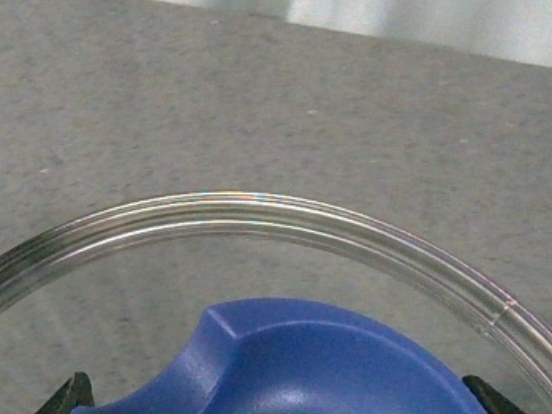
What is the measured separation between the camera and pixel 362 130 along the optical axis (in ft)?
1.34

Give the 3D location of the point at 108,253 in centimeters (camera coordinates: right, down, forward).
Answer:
(-4.0, 1.1, 14.6)

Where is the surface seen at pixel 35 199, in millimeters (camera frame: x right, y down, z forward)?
(-133, -4, 339)

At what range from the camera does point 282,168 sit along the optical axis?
14.83 inches

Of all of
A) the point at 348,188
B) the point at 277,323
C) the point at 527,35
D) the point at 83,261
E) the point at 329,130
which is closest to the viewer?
the point at 277,323

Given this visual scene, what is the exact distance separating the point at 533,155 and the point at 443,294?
0.28 metres

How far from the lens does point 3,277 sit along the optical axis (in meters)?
0.14

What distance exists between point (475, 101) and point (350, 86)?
0.08 m

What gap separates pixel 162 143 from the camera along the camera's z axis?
383 millimetres

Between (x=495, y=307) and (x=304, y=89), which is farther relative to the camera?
(x=304, y=89)

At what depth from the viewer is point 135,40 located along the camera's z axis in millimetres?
460

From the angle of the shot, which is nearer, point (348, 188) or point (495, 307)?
point (495, 307)

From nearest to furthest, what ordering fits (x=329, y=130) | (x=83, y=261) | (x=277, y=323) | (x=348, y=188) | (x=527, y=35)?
1. (x=277, y=323)
2. (x=83, y=261)
3. (x=348, y=188)
4. (x=329, y=130)
5. (x=527, y=35)

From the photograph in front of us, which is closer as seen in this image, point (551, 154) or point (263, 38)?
point (551, 154)

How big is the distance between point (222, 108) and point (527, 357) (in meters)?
0.30

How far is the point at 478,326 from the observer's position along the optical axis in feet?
0.49

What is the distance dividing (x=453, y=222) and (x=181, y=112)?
0.584ft

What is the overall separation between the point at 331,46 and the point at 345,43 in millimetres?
11

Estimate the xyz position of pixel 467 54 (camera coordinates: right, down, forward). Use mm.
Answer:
(137, -109, 484)

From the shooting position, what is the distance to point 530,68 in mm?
474

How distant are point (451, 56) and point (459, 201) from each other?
0.15 metres

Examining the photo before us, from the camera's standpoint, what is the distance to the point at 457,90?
1.473 feet

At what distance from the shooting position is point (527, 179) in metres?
0.39
